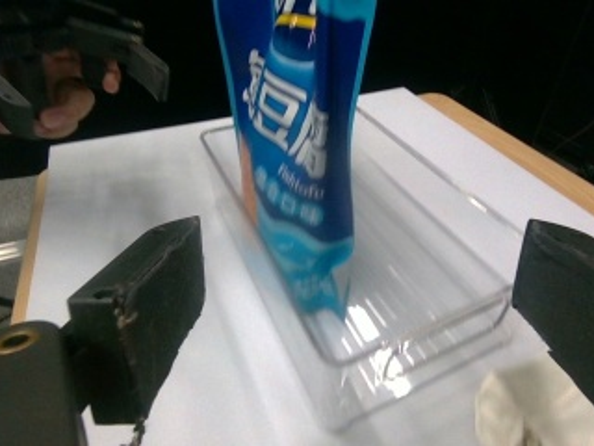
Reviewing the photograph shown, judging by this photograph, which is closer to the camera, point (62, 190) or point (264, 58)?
point (264, 58)

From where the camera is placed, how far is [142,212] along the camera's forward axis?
405 millimetres

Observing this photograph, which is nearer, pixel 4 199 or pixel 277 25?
pixel 277 25

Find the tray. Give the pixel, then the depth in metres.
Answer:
(409, 279), 0.329 metres

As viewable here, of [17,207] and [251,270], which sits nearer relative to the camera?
[251,270]

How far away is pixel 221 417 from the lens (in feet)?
0.819

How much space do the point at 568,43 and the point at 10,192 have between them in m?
2.003

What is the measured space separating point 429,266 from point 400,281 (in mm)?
32

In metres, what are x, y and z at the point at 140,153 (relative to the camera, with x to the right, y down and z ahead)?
(-0.187, -0.083, 0.491)

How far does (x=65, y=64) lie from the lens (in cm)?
32.1

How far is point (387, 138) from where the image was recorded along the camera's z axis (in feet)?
1.208

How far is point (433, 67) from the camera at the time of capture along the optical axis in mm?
1416

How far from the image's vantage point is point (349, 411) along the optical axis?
0.247 m

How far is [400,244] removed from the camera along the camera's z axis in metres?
0.361

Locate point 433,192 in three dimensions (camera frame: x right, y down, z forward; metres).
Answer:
(0.145, -0.033, 0.421)

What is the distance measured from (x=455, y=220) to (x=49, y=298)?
0.361m

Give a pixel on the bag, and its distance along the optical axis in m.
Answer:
[297,140], 0.221 m

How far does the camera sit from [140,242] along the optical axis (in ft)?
0.282

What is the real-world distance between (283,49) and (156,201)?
0.251m
